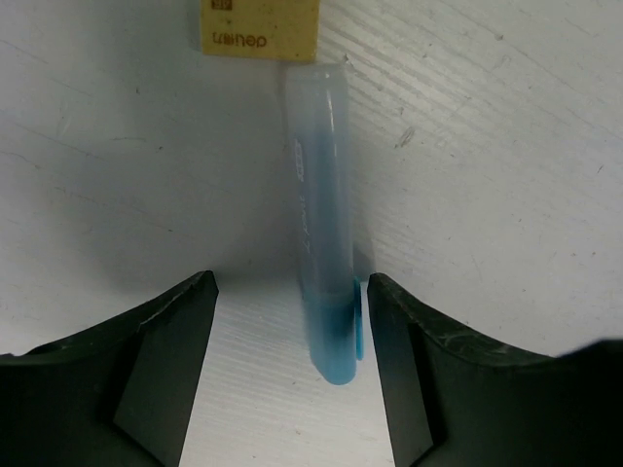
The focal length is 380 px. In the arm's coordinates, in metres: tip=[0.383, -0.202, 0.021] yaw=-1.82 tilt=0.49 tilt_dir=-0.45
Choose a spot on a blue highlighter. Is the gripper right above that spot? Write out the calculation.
Blue highlighter: pixel (316, 88)
Where the gripper would land: (290, 276)
Offset right in the picture ~ 0.010 m
Offset up in the picture ~ 0.070 m
Picture right, in the arm's axes = (cos(yaw), sin(yaw)) = (cos(-1.82), sin(-1.82)) = (-0.247, -0.969)
Picture up, in the arm's axes = (-sin(yaw), cos(yaw)) = (0.969, -0.247)
Move = offset right * picture right + offset up * picture up = 0.010 * (-0.247, -0.969) + 0.070 * (0.969, -0.247) = (0.065, -0.027) m
Goal = tip + move = (0.383, -0.202) + (0.065, -0.027) = (0.448, -0.229) m
Length of the move = sqrt(0.065**2 + (-0.027)**2) = 0.070 m
Lined up (within 0.02 m)? 0.070 >= 0.02, so no
